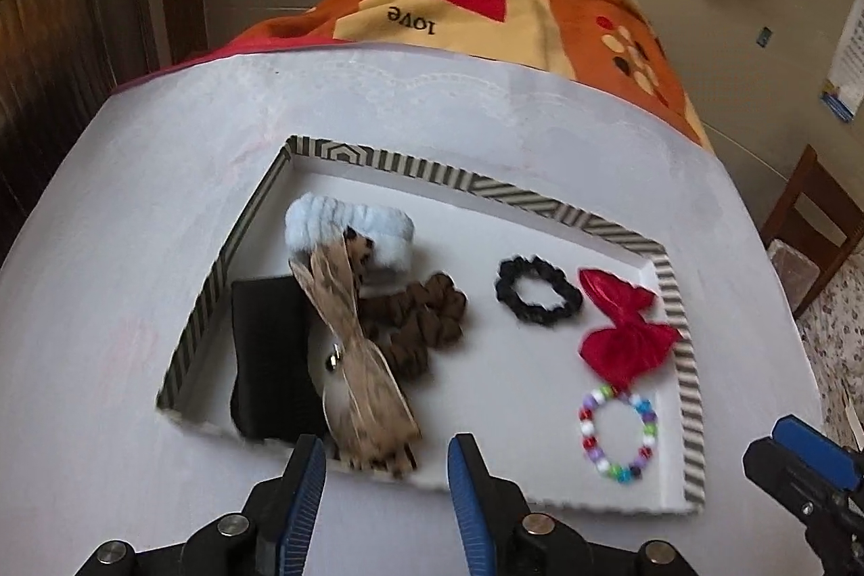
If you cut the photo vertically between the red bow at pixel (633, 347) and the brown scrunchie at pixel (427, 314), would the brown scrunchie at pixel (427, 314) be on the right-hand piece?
no
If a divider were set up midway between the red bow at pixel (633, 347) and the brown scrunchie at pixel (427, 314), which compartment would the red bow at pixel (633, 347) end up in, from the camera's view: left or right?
right
